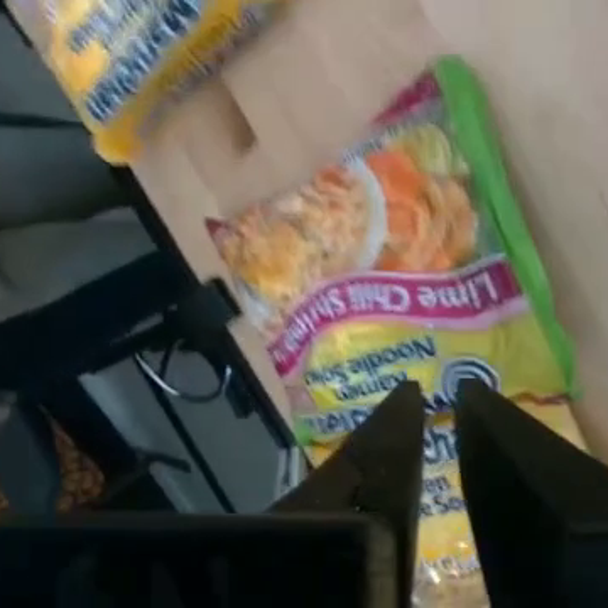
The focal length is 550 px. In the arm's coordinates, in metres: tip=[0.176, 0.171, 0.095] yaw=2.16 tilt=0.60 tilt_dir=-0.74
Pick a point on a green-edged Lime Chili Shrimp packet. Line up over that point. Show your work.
Green-edged Lime Chili Shrimp packet: at (397, 289)
Spot straight below the gripper: (579, 246)
Gap right in the picture ≈ -0.049 m
Gap up in the picture ≈ -0.015 m
Picture right, in the arm's axes = (cos(yaw), sin(yaw)) = (cos(2.16), sin(2.16)) = (-0.556, 0.831)
Picture up, in the arm's axes = (-sin(yaw), cos(yaw)) = (-0.831, -0.556)
Move = gap right * picture right + gap up * picture up = -0.049 * (-0.556, 0.831) + (-0.015) * (-0.831, -0.556) = (0.040, -0.032) m
Goal = tip + move = (0.176, 0.171) + (0.040, -0.032) = (0.216, 0.139) m
Distance to move = sqrt(0.040^2 + (-0.032)^2) = 0.051 m
Lined up before moving (within 0.02 m)? 0.051 >= 0.02, so no
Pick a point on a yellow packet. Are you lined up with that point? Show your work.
Yellow packet: at (144, 49)
Spot straight below the gripper: (579, 246)
Gap right in the picture ≈ -0.171 m
Gap up in the picture ≈ 0.055 m
Picture right, in the arm's axes = (cos(yaw), sin(yaw)) = (cos(2.16), sin(2.16)) = (-0.556, 0.831)
Picture up, in the arm's axes = (-sin(yaw), cos(yaw)) = (-0.831, -0.556)
Move = gap right * picture right + gap up * picture up = -0.171 * (-0.556, 0.831) + 0.055 * (-0.831, -0.556) = (0.049, -0.173) m
Goal = tip + move = (0.176, 0.171) + (0.049, -0.173) = (0.225, -0.002) m
Distance to move = sqrt(0.049^2 + (-0.173)^2) = 0.180 m
Lined up (within 0.02 m)? 0.180 >= 0.02, so no
